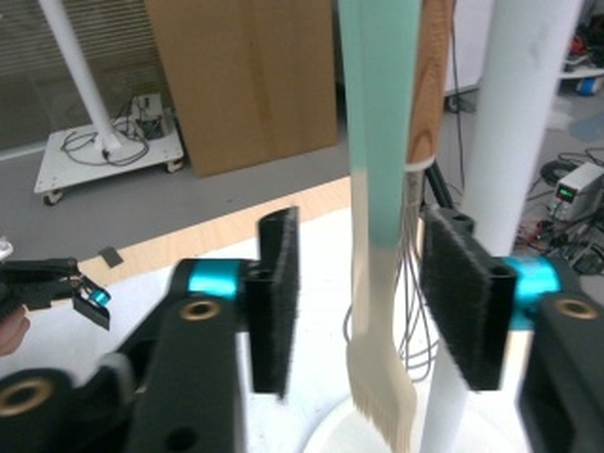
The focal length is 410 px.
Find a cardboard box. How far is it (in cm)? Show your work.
Pixel: (244, 51)
Endpoints: (171, 88), (333, 79)
Size in pixels = √((333 − 171)² + (88 − 79)²) = 162 px
True size ≈ 72.2 cm
Depth = focal length × true size / size in pixels = 410 × 72.2 / 162 = 182.7 cm
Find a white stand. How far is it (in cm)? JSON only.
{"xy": [65, 172], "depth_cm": 192.1}
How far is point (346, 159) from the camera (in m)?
1.987
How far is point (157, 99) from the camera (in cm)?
221.5
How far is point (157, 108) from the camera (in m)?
2.144
